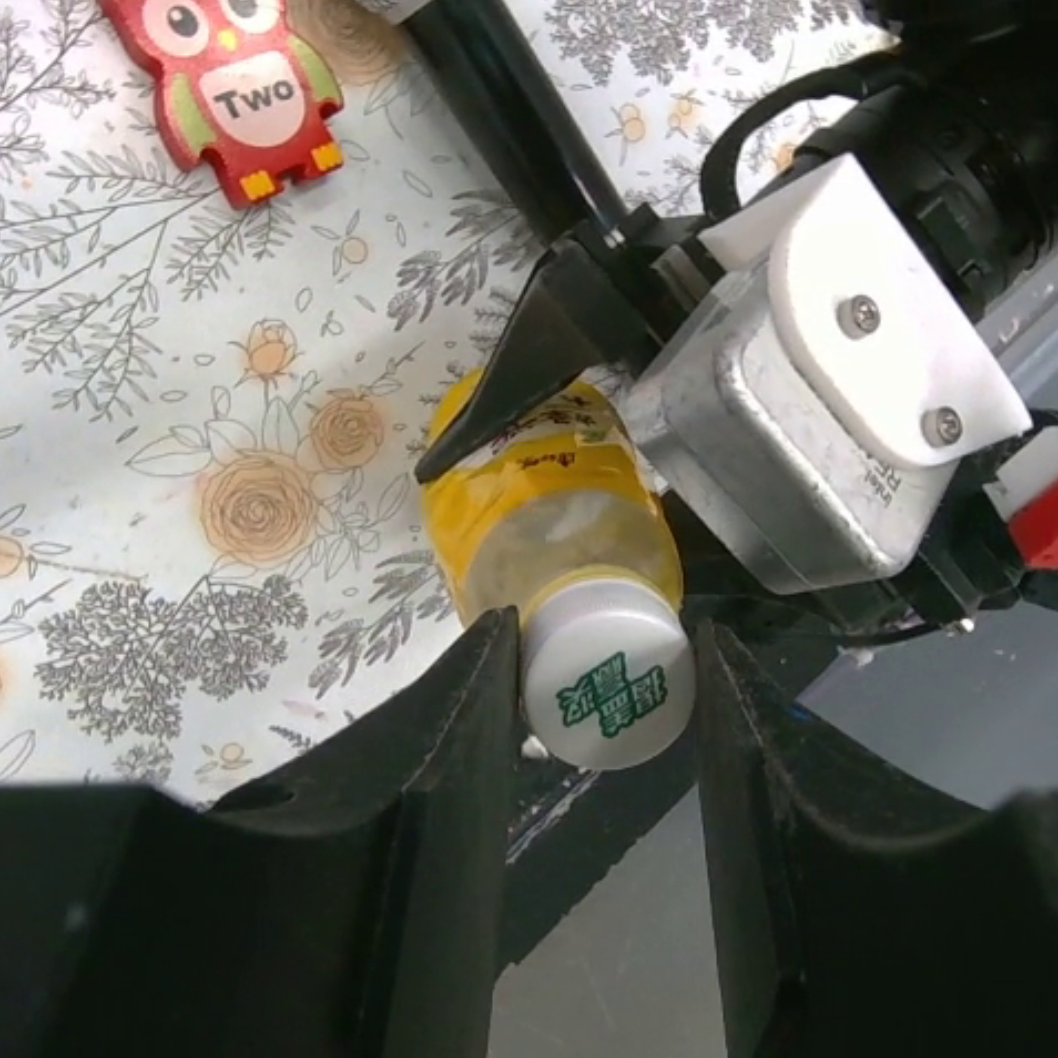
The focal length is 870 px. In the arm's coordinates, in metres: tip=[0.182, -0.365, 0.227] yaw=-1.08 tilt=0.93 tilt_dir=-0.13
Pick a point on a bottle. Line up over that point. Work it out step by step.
Bottle: pixel (548, 526)
Going straight down, the gripper lands at: (609, 638)
Gap right in the picture ≈ 0.012 m (as if seen from straight overhead; perspective puts the point's pixel left of the landing spot)
Gap up in the picture ≈ 0.014 m
Picture right, in the arm's axes = (cos(yaw), sin(yaw)) = (cos(-1.08), sin(-1.08)) = (0.471, -0.882)
Picture up, in the arm's axes = (-sin(yaw), cos(yaw)) = (0.882, 0.471)
Move = gap right × picture right + gap up × picture up = 0.012 × (0.471, -0.882) + 0.014 × (0.882, 0.471) = (0.018, -0.004) m
New position = tip + move = (0.182, -0.365) + (0.018, -0.004) = (0.200, -0.369) m
Distance to move = √(0.018² + (-0.004)²) = 0.018 m
Lined up before moving (within 0.02 m)? 0.018 < 0.02, so yes
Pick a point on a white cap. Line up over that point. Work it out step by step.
White cap: pixel (606, 679)
Going straight down, the gripper lands at: (609, 638)
Gap right in the picture ≈ -0.006 m
Gap up in the picture ≈ -0.003 m
Picture right, in the arm's axes = (cos(yaw), sin(yaw)) = (cos(-1.08), sin(-1.08)) = (0.471, -0.882)
Picture up, in the arm's axes = (-sin(yaw), cos(yaw)) = (0.882, 0.471)
Move = gap right × picture right + gap up × picture up = -0.006 × (0.471, -0.882) + (-0.003) × (0.882, 0.471) = (-0.005, 0.004) m
New position = tip + move = (0.182, -0.365) + (-0.005, 0.004) = (0.177, -0.361) m
Distance to move = √((-0.005)² + 0.004²) = 0.006 m
Lined up before moving (within 0.02 m)? 0.006 < 0.02, so yes
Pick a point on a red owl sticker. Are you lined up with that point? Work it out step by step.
Red owl sticker: pixel (247, 94)
Going straight down, the gripper lands at: (609, 638)
Gap right in the picture ≈ -0.005 m
Gap up in the picture ≈ 0.131 m
Picture right, in the arm's axes = (cos(yaw), sin(yaw)) = (cos(-1.08), sin(-1.08)) = (0.471, -0.882)
Picture up, in the arm's axes = (-sin(yaw), cos(yaw)) = (0.882, 0.471)
Move = gap right × picture right + gap up × picture up = -0.005 × (0.471, -0.882) + 0.131 × (0.882, 0.471) = (0.113, 0.066) m
New position = tip + move = (0.182, -0.365) + (0.113, 0.066) = (0.295, -0.299) m
Distance to move = √(0.113² + 0.066²) = 0.131 m
Lined up (within 0.02 m)? 0.131 ≥ 0.02, so no
